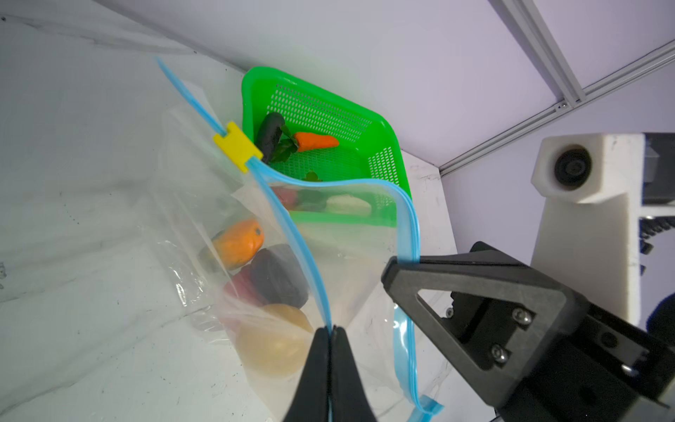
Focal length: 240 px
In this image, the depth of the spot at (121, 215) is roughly 314 mm.
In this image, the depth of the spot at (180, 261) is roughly 335 mm.
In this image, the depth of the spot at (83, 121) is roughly 323 mm.
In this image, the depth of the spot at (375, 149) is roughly 607 mm.
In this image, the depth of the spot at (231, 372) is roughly 328 mm.
